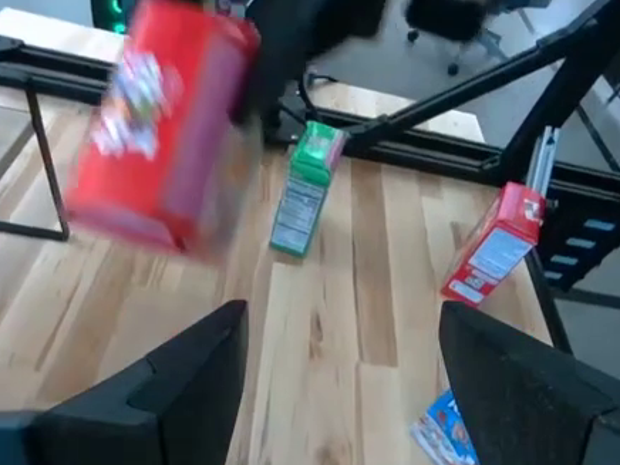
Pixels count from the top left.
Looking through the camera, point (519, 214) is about 43.9 cm away.
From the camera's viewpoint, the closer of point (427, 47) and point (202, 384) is point (202, 384).
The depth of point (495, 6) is 17.4 cm.
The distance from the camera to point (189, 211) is 13.5 cm.
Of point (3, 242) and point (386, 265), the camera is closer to point (3, 242).
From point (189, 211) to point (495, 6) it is 13.7 cm.
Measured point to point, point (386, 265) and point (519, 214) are 15.3 cm apart.
